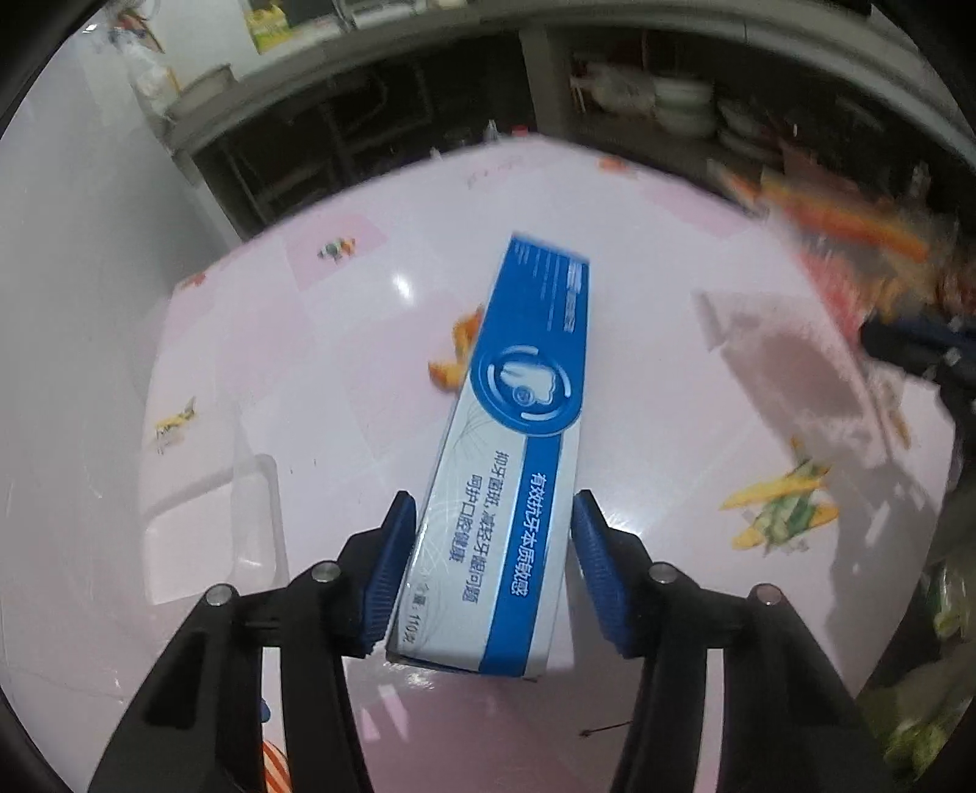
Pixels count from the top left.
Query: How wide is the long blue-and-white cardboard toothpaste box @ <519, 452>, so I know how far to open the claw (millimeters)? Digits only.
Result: 45
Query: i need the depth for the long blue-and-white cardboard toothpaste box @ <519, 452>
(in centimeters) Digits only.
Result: 12.4
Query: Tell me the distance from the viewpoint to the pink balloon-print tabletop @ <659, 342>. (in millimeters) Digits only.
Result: 190
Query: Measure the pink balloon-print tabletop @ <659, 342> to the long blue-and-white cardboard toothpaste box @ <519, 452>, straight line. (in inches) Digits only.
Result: 4.7
